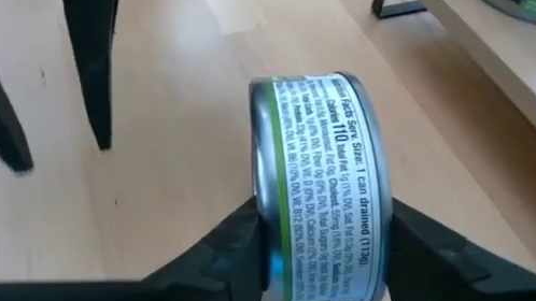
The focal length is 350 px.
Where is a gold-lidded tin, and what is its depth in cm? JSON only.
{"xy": [320, 163], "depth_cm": 9.0}
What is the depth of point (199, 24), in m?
0.237
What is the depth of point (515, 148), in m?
0.207
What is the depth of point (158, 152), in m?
0.185
